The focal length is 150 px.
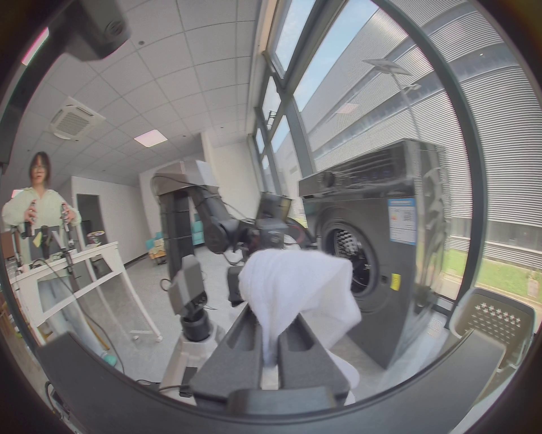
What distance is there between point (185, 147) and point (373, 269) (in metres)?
5.141

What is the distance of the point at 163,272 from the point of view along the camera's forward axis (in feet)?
8.160

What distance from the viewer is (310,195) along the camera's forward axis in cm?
66.6

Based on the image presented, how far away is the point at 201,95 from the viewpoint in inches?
83.32

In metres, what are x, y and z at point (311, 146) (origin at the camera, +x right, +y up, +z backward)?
(0.480, 0.805, -1.561)

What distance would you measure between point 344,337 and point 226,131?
4.808m

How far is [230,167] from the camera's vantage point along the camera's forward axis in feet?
15.395

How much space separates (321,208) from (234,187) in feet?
14.637

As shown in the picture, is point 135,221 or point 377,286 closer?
point 377,286

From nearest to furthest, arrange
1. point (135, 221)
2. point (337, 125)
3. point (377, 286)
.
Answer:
point (377, 286) → point (337, 125) → point (135, 221)

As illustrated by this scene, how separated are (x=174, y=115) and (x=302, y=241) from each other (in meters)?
3.529

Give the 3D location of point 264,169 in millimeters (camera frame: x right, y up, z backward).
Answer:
(-171, 1467, -4439)

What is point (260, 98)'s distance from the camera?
8.772ft

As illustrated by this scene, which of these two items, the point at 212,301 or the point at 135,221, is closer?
the point at 212,301

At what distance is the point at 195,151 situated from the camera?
441.4cm

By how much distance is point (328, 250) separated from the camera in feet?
2.279

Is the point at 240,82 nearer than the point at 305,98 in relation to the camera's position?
No

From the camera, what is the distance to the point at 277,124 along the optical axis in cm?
236.7

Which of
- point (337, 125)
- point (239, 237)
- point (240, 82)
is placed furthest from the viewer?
point (240, 82)

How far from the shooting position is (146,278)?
7.317 feet

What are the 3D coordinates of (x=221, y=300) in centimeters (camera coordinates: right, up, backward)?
(-47.1, -81.5, -126.2)

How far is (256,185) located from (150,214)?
13.030 ft

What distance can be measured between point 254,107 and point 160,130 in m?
2.314
